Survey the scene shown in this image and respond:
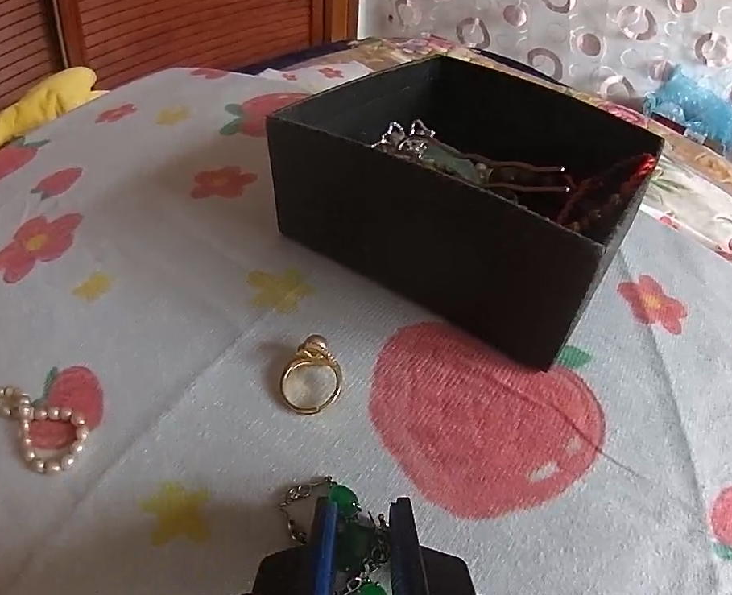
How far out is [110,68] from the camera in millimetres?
802

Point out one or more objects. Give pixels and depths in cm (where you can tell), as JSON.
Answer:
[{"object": "black rectangular cardboard box", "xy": [447, 237], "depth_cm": 15.7}, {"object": "pale bead", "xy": [312, 378], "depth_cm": 15.8}, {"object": "silvery chain", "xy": [358, 559]}]

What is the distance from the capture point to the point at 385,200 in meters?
0.17

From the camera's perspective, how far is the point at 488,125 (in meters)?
0.25

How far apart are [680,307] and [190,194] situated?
0.24 m

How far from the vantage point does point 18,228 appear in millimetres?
230

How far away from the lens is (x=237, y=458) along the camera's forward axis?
5.37 inches

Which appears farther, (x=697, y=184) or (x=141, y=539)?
(x=697, y=184)

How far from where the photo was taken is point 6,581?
0.10 meters

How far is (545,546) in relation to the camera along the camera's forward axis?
119 millimetres

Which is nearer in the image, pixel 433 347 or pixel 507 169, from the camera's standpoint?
pixel 433 347

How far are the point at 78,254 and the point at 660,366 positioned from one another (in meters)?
0.26

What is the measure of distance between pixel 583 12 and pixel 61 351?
2.06 meters

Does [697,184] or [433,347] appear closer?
[433,347]

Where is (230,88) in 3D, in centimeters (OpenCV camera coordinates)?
(-10.4, -16.9, 36.0)

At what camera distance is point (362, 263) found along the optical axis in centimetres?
19.1

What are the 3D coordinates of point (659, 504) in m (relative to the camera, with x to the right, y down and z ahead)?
(0.095, 0.061, 0.128)

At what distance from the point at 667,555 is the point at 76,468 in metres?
0.19
